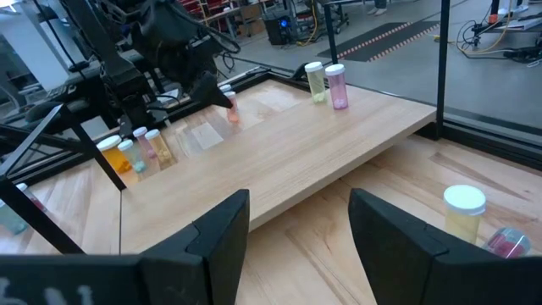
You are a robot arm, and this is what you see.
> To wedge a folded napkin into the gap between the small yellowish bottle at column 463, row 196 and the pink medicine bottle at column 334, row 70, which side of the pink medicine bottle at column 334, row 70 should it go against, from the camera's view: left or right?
right
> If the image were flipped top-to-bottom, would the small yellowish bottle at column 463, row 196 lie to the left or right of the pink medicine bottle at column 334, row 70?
right
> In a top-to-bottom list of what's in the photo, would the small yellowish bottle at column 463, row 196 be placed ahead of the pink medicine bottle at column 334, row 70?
no
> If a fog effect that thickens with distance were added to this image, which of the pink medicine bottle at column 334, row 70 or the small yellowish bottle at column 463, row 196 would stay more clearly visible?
the small yellowish bottle
